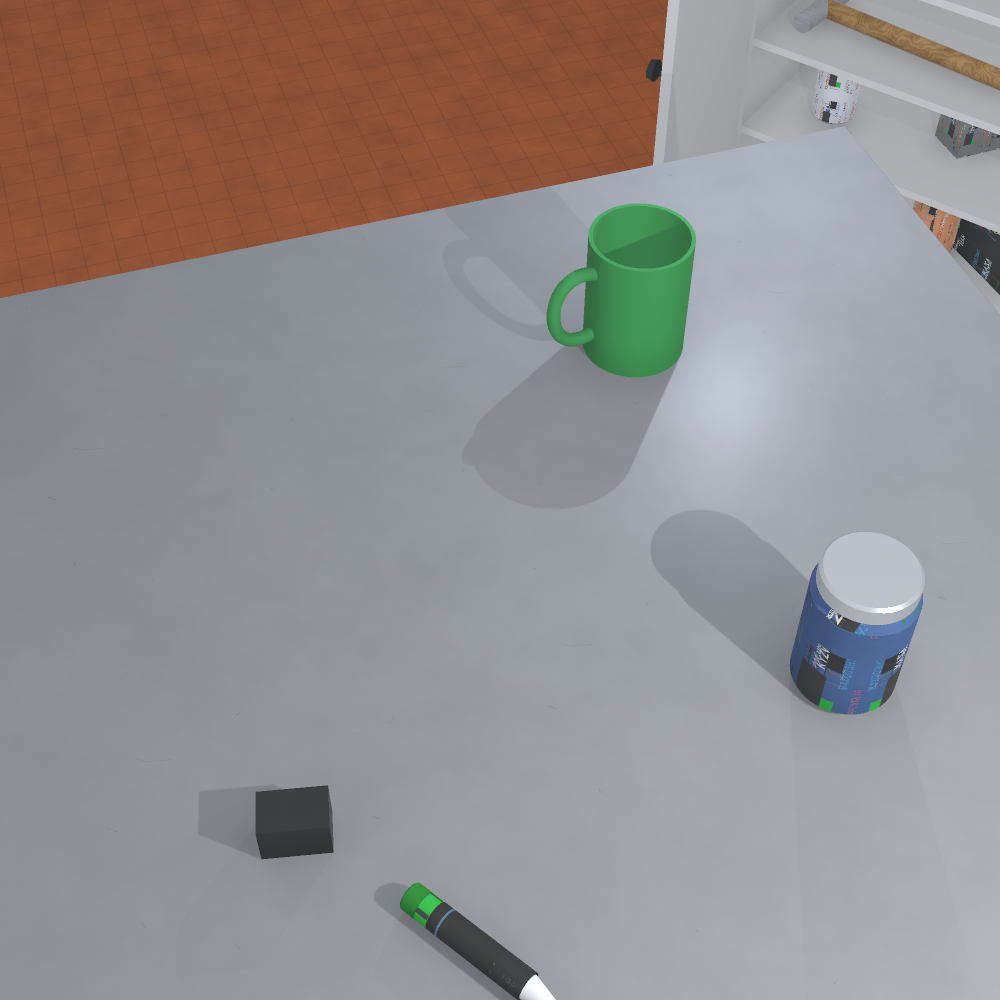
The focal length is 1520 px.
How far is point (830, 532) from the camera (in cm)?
102.4
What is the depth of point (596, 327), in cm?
110.6
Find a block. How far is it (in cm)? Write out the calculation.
Position in the image: (294, 822)
Endpoints: (255, 825), (332, 818)
Span in the image = √((332 - 255)² + (825 - 818)²) = 77 px
Real span ≈ 4.3 cm
Depth = focal length × real span / span in the image = 1520 × 4.3 / 77 = 84.9 cm
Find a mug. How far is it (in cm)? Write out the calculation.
Position in the image: (630, 299)
Endpoints: (609, 372), (630, 204)
Span in the image = √((630 - 609)² + (372 - 204)²) = 169 px
Real span ≈ 12.2 cm
Depth = focal length × real span / span in the image = 1520 × 12.2 / 169 = 109.7 cm
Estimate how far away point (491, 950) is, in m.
0.807
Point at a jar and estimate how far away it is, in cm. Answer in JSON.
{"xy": [857, 622], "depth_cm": 86.1}
